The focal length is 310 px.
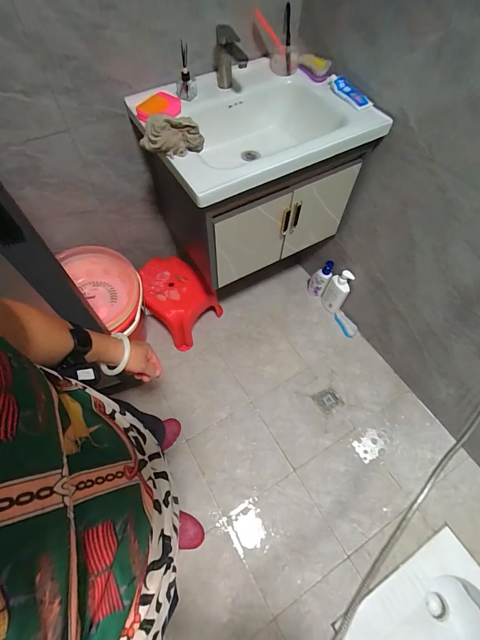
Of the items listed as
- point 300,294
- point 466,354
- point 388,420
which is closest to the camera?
point 466,354

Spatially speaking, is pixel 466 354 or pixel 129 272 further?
pixel 129 272

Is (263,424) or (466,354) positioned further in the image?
(263,424)

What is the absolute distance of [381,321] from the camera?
1.391 metres

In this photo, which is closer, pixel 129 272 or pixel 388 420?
pixel 129 272

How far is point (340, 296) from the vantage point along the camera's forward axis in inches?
58.22

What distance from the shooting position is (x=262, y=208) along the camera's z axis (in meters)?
0.916

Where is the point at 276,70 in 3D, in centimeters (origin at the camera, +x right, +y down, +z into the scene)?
(12.8, -87.2, 110.1)

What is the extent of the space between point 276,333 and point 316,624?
1015mm

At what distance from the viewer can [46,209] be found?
105.9cm

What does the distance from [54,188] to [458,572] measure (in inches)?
72.34

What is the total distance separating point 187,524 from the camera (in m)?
1.079

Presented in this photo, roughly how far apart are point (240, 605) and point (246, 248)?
3.765 feet

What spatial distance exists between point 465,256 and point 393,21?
623 mm

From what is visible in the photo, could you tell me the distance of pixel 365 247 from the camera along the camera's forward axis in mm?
1304

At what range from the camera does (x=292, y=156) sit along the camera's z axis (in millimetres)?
813

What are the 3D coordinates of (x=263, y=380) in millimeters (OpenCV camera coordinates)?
(101, 261, 1358)

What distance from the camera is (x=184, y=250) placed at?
1.444m

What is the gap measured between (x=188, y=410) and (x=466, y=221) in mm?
1146

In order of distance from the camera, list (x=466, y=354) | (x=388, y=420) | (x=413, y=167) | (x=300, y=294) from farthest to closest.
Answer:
1. (x=300, y=294)
2. (x=388, y=420)
3. (x=466, y=354)
4. (x=413, y=167)

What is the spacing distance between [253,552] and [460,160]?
4.387ft

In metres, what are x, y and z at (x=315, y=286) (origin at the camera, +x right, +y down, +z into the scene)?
(0.365, -0.161, 1.540)

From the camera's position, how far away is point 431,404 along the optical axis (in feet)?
4.352
